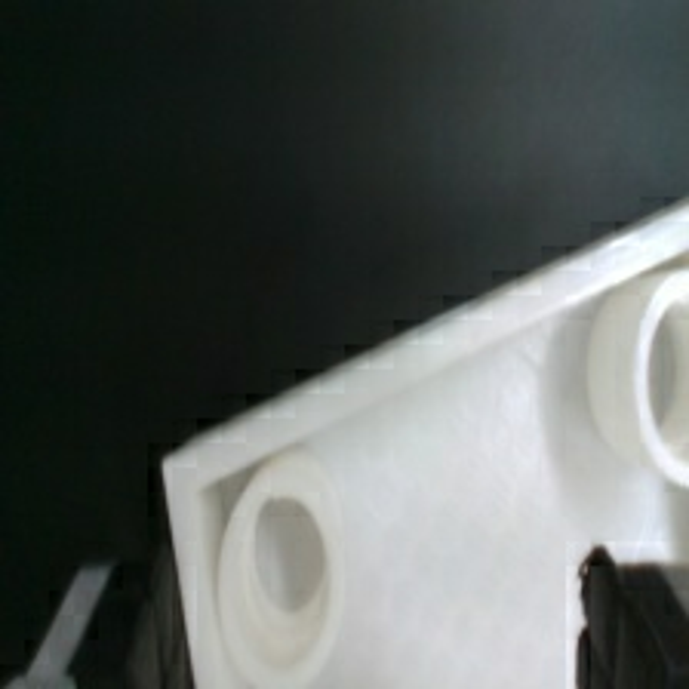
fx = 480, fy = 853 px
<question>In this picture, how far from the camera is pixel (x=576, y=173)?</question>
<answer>about 15.9 centimeters</answer>
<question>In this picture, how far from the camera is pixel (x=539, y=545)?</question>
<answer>about 15.8 centimeters</answer>
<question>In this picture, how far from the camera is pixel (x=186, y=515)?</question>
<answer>about 13.3 centimeters</answer>
